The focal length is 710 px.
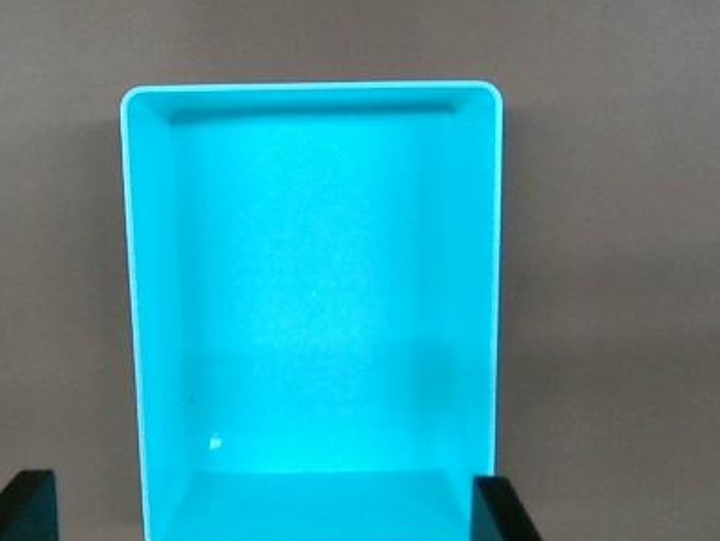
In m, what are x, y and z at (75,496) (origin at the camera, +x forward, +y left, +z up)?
(0.572, 0.232, -0.184)

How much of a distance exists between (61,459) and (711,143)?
567mm

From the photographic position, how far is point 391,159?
53.2cm

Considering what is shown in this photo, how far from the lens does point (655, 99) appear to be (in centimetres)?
53.8

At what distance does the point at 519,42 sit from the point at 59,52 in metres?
0.34

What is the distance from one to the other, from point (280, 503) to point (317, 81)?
0.32m

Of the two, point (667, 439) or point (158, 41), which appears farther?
point (667, 439)

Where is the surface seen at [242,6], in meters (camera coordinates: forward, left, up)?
(0.510, 0.087, 0.196)

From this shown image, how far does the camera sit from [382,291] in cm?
54.9

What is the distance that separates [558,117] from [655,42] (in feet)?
0.29

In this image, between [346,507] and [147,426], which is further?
[346,507]

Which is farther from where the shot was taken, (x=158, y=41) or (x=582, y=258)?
(x=582, y=258)

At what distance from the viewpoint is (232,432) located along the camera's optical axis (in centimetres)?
56.3

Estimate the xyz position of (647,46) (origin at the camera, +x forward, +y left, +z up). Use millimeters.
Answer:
(531, -214, 167)

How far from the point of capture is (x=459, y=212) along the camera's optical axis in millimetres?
522

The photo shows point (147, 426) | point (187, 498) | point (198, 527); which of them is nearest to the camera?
point (147, 426)

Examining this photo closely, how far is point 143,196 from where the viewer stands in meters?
0.46

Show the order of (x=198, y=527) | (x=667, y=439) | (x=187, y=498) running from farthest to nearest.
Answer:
1. (x=667, y=439)
2. (x=187, y=498)
3. (x=198, y=527)

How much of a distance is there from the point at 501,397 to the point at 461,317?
85mm

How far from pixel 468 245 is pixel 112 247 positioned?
0.27 m

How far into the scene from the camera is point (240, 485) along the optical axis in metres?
0.55

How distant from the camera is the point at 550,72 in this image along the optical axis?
530mm

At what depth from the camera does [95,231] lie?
21.04 inches
